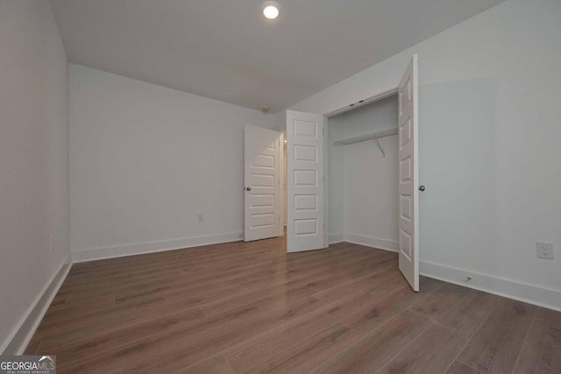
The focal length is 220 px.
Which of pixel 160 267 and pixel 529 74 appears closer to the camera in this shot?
pixel 529 74

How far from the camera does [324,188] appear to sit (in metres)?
3.66

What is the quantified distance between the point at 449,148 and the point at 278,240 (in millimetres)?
2934

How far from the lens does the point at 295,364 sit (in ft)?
3.71

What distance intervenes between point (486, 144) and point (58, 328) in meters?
3.57

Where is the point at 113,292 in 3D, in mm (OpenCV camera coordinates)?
(-1466, 931, 1966)

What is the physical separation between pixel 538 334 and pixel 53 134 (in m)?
3.94

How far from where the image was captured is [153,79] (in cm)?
325

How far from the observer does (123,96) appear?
10.4 feet

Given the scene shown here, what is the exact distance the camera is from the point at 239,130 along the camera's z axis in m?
4.29

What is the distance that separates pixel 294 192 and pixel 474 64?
2377 millimetres

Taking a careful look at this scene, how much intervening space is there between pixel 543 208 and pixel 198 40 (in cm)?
347

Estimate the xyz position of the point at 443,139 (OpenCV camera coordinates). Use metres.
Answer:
(1.66, -0.48, 2.29)

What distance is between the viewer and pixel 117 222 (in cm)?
310

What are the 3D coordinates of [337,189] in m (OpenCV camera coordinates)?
(1.03, 0.05, 4.01)

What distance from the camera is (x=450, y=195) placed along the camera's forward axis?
2.22m

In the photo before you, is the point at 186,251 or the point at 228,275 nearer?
the point at 228,275

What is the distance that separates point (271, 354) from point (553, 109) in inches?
105

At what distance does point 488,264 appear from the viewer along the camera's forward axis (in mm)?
1994

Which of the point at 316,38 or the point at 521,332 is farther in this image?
the point at 316,38

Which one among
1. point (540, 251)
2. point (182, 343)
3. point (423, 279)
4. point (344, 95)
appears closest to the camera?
point (182, 343)

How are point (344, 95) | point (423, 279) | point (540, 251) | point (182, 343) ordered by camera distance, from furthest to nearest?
point (344, 95)
point (423, 279)
point (540, 251)
point (182, 343)

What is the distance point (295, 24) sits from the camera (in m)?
2.18
